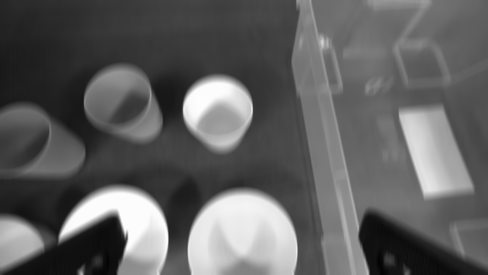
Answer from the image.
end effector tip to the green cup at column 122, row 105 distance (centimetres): 30.5
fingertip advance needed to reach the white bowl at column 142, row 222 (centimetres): 15.8
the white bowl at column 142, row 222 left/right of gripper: left
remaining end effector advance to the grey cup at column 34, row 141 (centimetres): 20.8
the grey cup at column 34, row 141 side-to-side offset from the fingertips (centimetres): left 26.9
